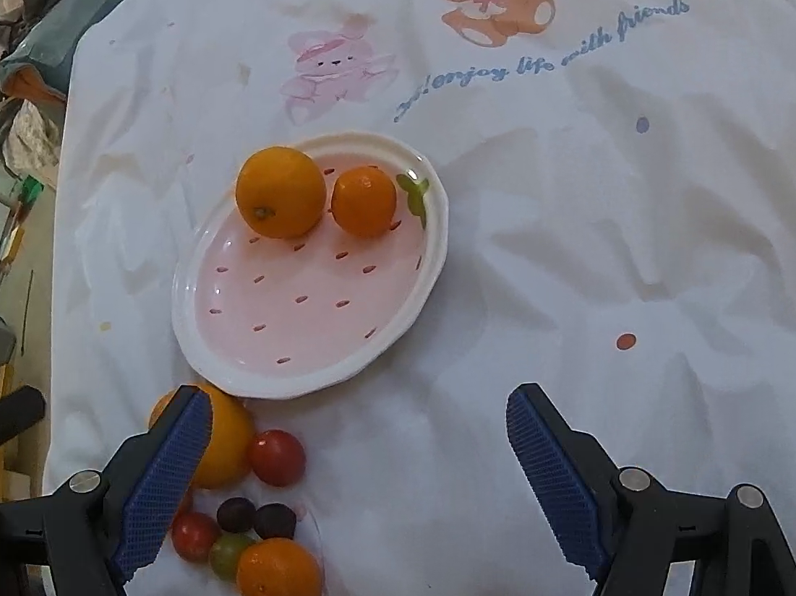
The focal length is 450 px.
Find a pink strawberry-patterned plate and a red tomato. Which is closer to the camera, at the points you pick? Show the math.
Pink strawberry-patterned plate: pixel (270, 318), depth ≈ 29.0 cm
Red tomato: pixel (274, 455), depth ≈ 21.6 cm
Depths: 21.6 < 29.0
Closer to the camera: red tomato
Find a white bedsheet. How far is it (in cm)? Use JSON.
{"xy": [724, 178], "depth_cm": 17.8}
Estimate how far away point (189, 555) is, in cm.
20.4
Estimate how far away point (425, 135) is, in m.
0.289
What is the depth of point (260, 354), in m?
0.272
